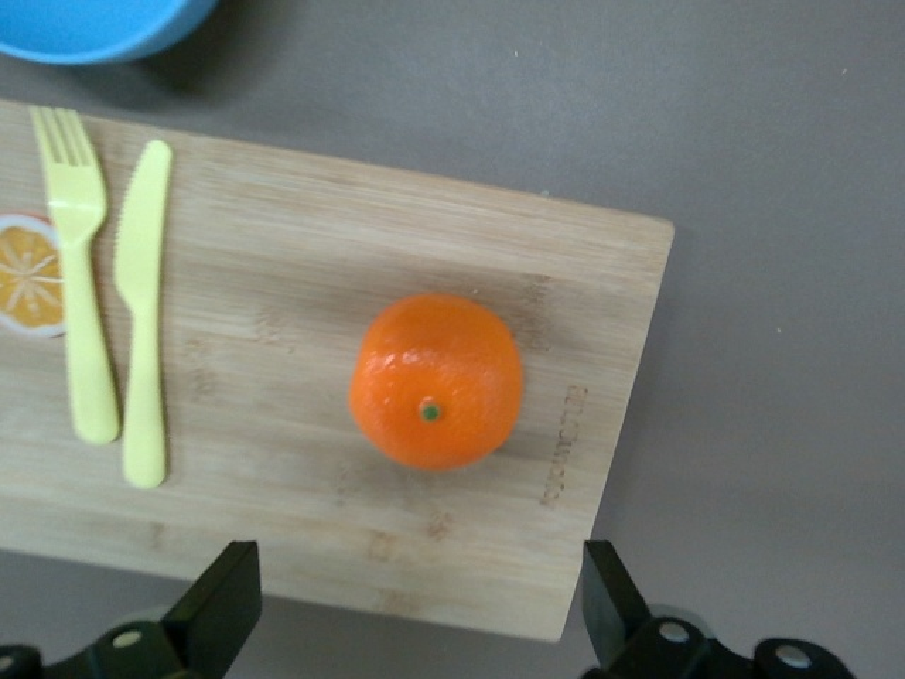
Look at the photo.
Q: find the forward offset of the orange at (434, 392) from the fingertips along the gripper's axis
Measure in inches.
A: 1.9in along the approach axis.
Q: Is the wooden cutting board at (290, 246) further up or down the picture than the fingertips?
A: In the picture, the wooden cutting board at (290, 246) appears further up.
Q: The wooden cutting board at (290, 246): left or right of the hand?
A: Left, no doubt.
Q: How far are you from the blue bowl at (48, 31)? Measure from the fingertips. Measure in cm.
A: Looks like 24.1cm.
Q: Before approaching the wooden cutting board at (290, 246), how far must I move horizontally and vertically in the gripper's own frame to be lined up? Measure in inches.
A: It's 2.6in left and 3.9in up.
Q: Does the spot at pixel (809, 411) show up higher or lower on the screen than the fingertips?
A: In the photo, the spot at pixel (809, 411) appears higher than the fingertips.
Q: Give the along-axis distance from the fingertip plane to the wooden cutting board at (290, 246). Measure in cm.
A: Looks like 9.7cm.
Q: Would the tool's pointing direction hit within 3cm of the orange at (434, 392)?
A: No
